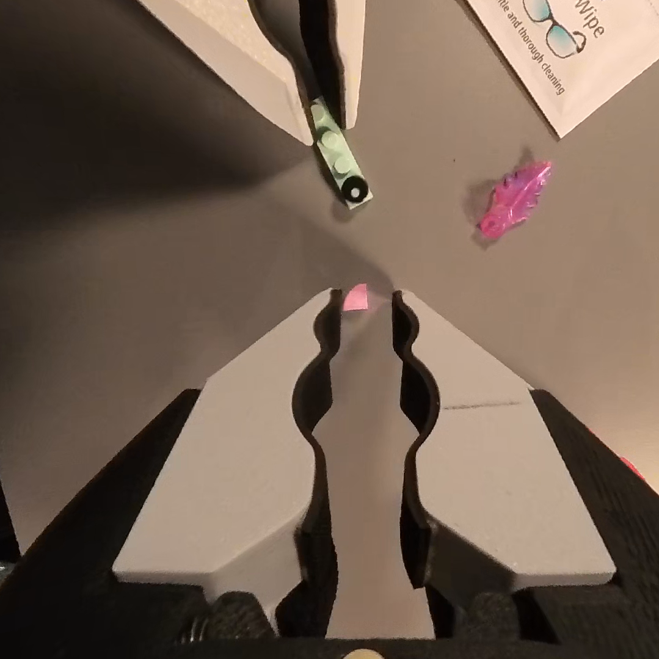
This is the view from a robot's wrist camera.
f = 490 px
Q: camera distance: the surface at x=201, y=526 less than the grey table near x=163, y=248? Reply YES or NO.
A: YES
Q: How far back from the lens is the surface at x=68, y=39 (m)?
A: ~0.150 m
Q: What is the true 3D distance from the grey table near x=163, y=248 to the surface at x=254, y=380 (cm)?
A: ~7.6 cm
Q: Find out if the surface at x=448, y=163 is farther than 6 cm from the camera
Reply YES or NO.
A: YES
